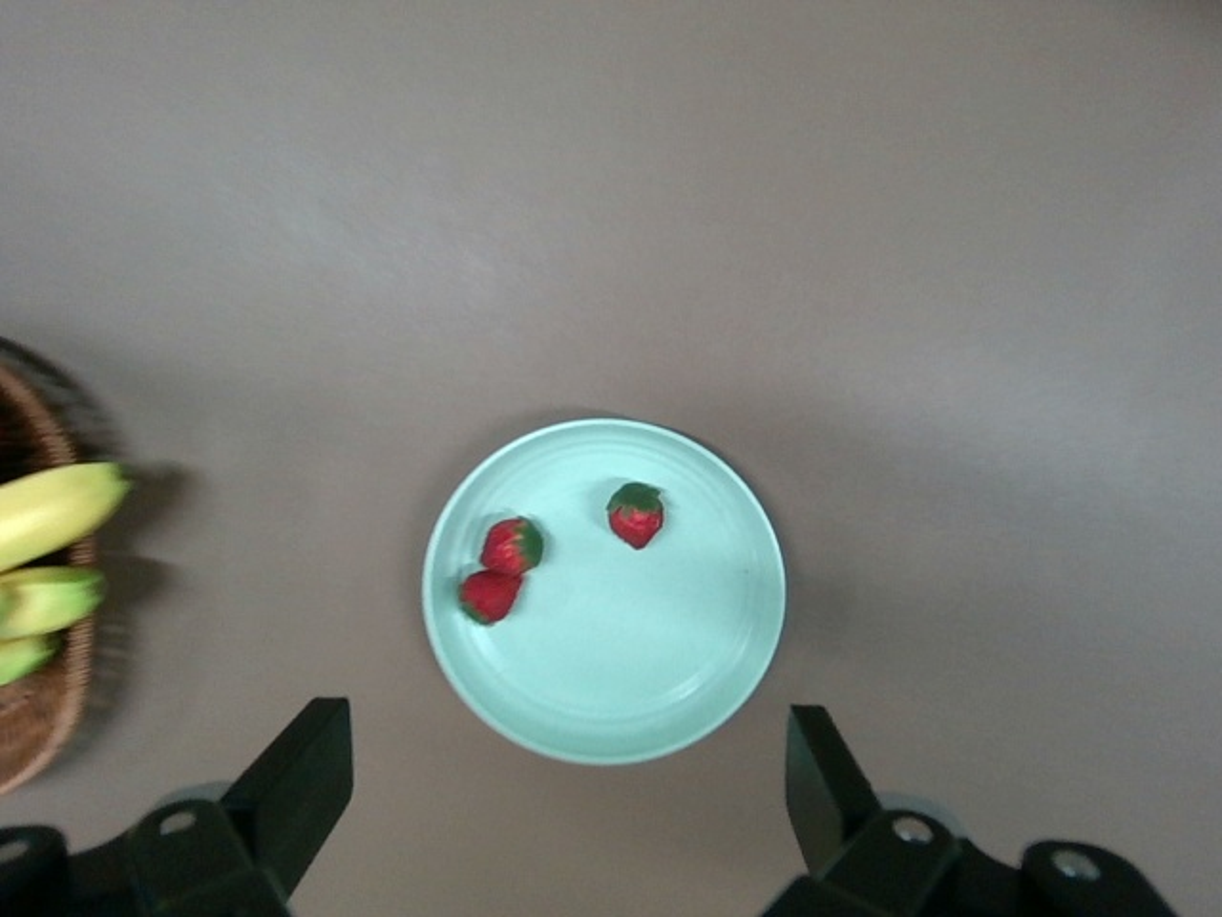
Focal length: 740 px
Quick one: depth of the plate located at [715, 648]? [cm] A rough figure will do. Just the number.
43

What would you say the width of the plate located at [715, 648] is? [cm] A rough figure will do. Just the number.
20

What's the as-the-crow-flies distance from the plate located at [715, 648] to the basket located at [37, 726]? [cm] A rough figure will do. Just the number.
40

